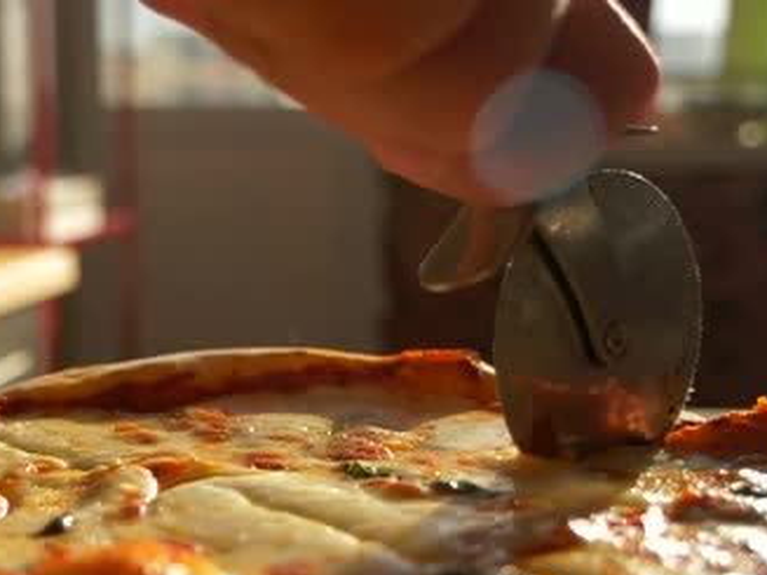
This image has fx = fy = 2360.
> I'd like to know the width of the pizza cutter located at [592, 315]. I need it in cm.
6.3
